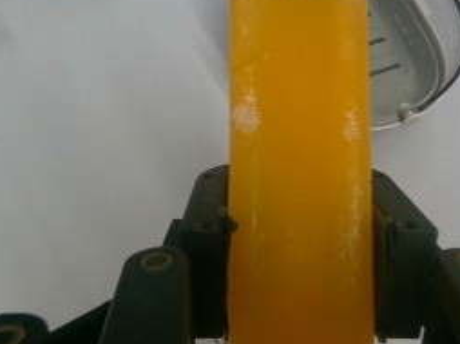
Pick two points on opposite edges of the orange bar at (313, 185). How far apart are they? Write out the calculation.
Actual size ≈ 2.9 cm
Opposite edges: (230, 185), (370, 185)
Apparent size = 370 − 230 = 140 px
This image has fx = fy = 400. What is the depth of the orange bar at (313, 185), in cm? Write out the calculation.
Distance from the camera = focal length × actual size / apparent size = 400 × 2.9 / 140 = 8.3 cm
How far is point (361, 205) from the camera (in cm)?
8.0
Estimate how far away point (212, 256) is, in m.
0.075
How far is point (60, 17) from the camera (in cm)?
23.5
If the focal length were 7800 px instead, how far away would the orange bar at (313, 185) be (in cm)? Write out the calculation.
Distance from the camera = focal length × actual size / apparent size = 7800 × 2.9 / 140 = 161.6 cm
